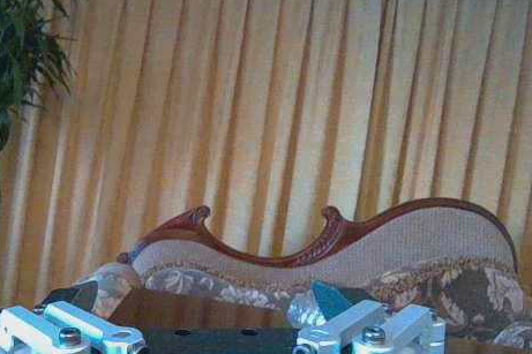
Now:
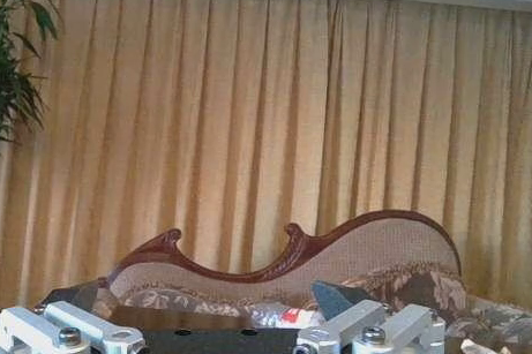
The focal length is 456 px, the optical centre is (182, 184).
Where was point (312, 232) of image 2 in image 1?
[351, 217]
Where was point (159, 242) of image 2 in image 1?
[187, 219]
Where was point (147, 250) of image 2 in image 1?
[173, 227]
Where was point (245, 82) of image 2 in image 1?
[286, 53]
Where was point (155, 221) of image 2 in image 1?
[183, 197]
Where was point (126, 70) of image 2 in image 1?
[160, 36]
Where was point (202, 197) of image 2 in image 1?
[234, 174]
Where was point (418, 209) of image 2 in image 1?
[471, 198]
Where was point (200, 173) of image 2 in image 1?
[233, 149]
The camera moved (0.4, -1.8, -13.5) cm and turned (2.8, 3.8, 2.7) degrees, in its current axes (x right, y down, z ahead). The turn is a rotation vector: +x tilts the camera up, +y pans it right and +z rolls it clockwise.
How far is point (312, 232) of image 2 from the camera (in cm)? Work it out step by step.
Same point in image 1: (351, 217)
Lens distortion: small
Corrected for the turn = (351, 217) rotated by (-2.8, -3.8, -2.7) degrees = (320, 231)
Parallax in x = 320 − 312 = 8 px, too small to triangulate
Depth by eye ≈ 258.0 cm
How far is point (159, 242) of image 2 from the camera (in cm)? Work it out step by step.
Same point in image 1: (187, 219)
Lens distortion: small
Corrected for the turn = (187, 219) rotated by (-2.8, -3.8, -2.7) degrees = (159, 242)
Parallax in x = 159 − 159 = 0 px, too small to triangulate
Depth by eye ≈ 212.4 cm
